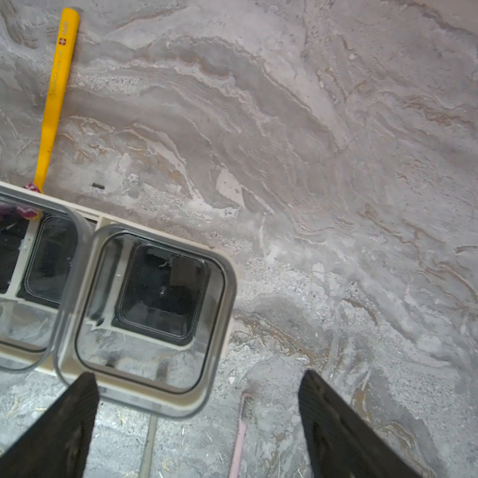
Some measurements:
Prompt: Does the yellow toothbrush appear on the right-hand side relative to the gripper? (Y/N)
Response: N

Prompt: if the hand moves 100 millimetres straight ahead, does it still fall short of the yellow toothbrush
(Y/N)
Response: Y

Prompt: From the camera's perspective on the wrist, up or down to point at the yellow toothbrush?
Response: For the jaws to point directly at the yellow toothbrush, the camera frame direction is up.

